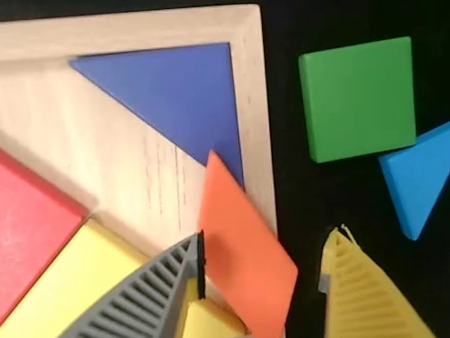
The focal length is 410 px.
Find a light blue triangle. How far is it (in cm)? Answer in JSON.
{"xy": [424, 174], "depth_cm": 14.9}
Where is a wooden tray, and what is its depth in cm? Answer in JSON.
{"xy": [129, 28], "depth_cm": 12.7}
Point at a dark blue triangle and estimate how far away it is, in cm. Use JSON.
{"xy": [178, 89], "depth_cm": 13.4}
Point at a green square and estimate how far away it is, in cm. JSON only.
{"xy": [358, 97], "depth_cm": 13.7}
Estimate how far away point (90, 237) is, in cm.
13.9
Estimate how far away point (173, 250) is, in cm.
11.3
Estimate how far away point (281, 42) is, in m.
0.138
